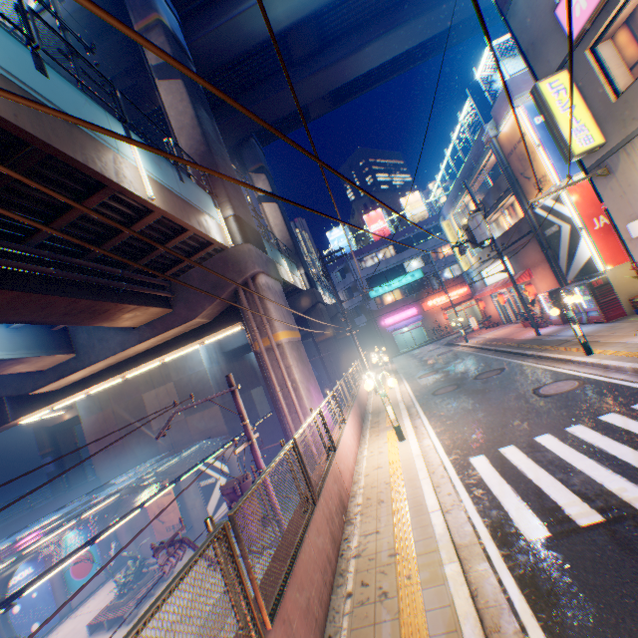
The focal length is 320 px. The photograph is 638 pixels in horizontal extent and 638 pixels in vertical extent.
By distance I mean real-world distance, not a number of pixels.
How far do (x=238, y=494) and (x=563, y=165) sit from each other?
769 inches

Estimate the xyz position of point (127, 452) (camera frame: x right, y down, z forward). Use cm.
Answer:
(-1557, 1079, 2588)

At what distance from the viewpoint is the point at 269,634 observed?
3.26 m

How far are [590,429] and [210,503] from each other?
24.2 meters

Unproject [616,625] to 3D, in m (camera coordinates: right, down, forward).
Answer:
(3.03, 3.12, 3.25)

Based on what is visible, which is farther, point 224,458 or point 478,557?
point 224,458

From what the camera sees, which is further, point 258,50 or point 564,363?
point 258,50

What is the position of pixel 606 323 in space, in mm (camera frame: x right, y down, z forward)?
(13256, 207, 14703)

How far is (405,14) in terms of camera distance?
24.0 meters

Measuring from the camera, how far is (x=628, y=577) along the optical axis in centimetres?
366

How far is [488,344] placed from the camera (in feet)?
71.4

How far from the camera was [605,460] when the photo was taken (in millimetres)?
5801

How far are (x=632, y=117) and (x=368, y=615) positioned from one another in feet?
40.0

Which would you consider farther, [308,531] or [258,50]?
[258,50]

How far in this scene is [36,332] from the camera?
13.7m

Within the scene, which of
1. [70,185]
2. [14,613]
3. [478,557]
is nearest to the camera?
[478,557]

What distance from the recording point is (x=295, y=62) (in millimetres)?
25016

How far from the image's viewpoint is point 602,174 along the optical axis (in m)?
9.31

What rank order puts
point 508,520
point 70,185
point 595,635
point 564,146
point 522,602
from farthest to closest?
1. point 564,146
2. point 70,185
3. point 508,520
4. point 522,602
5. point 595,635

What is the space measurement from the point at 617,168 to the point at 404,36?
24.2 m

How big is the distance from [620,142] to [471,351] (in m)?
16.5

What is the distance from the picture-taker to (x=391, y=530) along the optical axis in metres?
5.87

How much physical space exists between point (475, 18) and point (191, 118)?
28.6 meters
